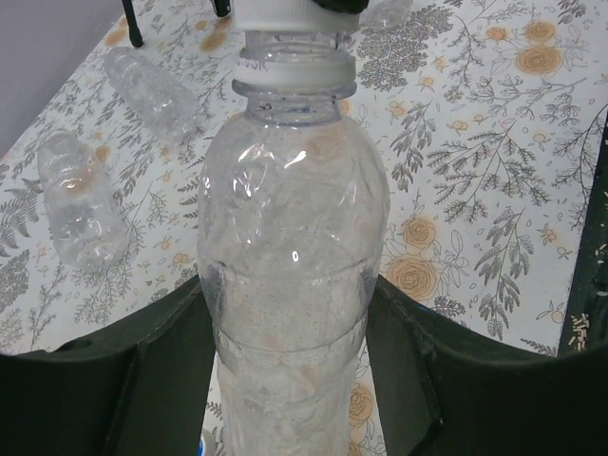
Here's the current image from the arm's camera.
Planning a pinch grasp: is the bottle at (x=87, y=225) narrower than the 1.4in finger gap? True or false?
False.
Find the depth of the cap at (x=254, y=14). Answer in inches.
Roughly 3.2in.
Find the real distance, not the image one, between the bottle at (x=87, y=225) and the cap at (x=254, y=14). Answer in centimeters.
Roughly 41.2cm.
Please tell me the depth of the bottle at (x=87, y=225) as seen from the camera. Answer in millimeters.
Roughly 421mm.
